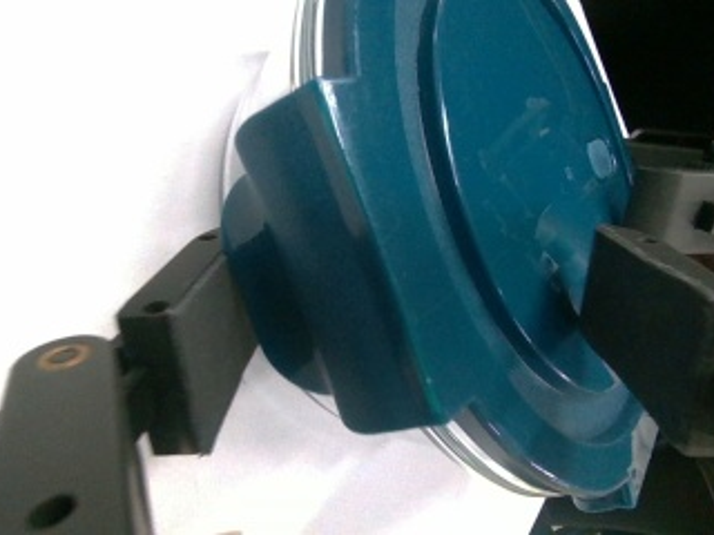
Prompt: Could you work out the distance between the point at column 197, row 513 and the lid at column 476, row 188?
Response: 0.091 m

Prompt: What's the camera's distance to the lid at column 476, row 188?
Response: 0.078 m

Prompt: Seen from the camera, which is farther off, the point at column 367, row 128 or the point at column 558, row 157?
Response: the point at column 558, row 157

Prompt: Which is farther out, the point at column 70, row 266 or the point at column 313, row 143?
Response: the point at column 70, row 266

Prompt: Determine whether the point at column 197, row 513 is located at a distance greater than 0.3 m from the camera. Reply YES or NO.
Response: NO

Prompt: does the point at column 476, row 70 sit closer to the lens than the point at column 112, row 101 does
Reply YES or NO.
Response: YES

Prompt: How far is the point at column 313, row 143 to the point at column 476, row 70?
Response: 0.044 m

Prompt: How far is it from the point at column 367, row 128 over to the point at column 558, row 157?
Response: 0.063 m

